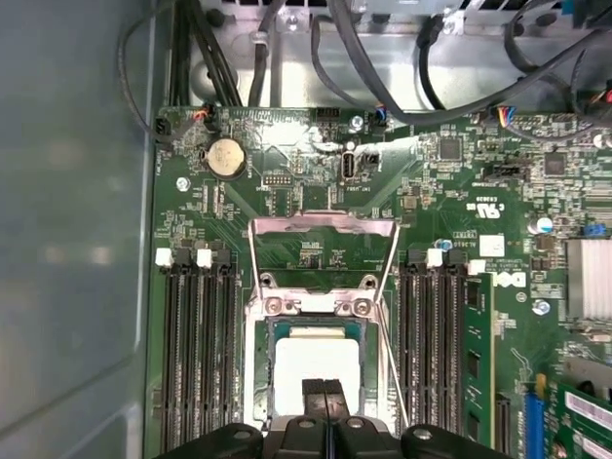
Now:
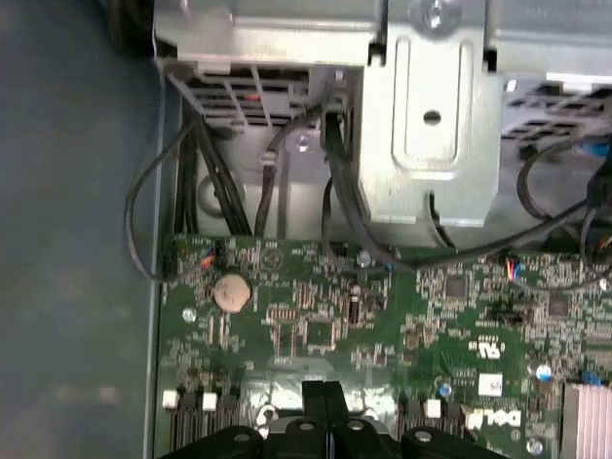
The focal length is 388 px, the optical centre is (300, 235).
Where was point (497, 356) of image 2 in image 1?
[497, 216]
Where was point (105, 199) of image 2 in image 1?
[98, 15]
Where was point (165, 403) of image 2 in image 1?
[159, 265]
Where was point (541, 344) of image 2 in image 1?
[540, 203]
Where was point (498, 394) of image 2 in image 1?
[500, 255]
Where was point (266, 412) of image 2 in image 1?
[264, 280]
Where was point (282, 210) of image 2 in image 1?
[274, 89]
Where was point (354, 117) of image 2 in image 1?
out of view
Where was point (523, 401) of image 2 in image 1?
[527, 262]
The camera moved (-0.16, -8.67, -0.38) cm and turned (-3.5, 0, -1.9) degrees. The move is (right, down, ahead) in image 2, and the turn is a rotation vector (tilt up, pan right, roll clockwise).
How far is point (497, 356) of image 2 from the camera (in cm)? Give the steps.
In image 1: (497, 216)
Lens distortion: small
Corrected for the turn = (497, 216) rotated by (3.5, 0, 1.9) degrees = (499, 199)
Disparity in y = 199 − 356 = -157 px
Pixels from centre = 199 − 235 = -36 px
Depth = (focal length × move down − pixels from centre × move ahead) ÷ disparity = (388 × (-8.67) − (-36) × (-0.38)) ÷ (-157) = (-3363.96 − 13.68) ÷ (-157) = -3377.64 ÷ (-157) = 21.5 cm
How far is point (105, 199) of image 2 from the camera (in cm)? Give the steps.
In image 1: (98, 15)
Lens distortion: small
Corrected for the turn = (98, 15) rotated by (3.5, 0, 1.9) degrees = (98, -24)
Disparity in y = -24 − 199 = -223 px
Pixels from centre = -24 − 235 = -259 px
Depth = (focal length × move down − pixels from centre × move ahead) ÷ disparity = (388 × (-8.67) − (-259) × (-0.38)) ÷ (-223) = (-3363.96 − 98.42) ÷ (-223) = -3462.38 ÷ (-223) = 15.5 cm
